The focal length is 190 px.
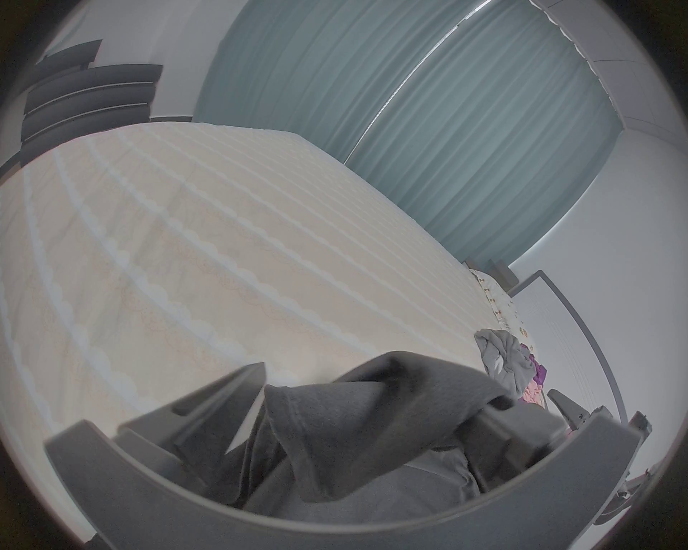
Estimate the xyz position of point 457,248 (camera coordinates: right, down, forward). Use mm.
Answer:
(975, -225, 1431)

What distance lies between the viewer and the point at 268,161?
43.3 centimetres

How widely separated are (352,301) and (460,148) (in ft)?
4.66

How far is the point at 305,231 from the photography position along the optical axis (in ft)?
1.02

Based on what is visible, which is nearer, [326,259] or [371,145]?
[326,259]

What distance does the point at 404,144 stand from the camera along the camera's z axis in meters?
1.08

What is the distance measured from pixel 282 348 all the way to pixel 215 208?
213 millimetres

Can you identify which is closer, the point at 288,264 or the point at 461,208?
the point at 288,264

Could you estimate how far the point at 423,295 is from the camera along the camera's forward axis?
1.393ft

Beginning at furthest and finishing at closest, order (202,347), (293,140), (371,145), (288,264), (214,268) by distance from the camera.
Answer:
(371,145)
(293,140)
(288,264)
(214,268)
(202,347)

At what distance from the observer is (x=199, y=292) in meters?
0.15

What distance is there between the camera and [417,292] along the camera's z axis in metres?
0.42

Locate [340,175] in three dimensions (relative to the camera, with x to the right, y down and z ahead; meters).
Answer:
(-0.013, -0.440, 0.760)

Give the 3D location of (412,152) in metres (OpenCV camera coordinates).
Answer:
(0.478, -0.853, 1.103)

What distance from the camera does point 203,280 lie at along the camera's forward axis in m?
0.16

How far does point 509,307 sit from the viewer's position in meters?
0.84

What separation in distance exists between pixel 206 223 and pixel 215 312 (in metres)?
0.13

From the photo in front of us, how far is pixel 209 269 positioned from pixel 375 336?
21.9 cm

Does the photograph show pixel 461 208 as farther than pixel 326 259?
Yes

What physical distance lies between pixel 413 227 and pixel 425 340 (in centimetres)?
73.5

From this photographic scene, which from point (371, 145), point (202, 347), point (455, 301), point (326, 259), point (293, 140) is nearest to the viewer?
point (202, 347)

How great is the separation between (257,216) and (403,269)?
353 mm

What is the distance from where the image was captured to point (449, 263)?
2.925ft
